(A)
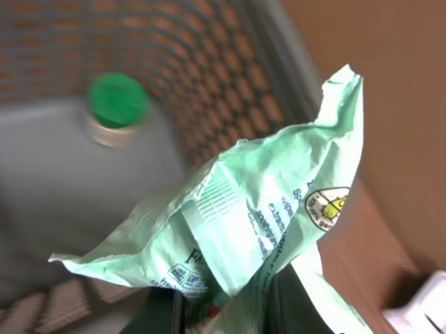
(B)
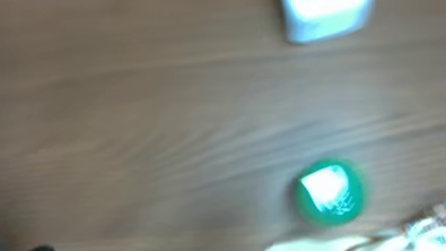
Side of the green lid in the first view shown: left.
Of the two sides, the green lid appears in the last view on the right.
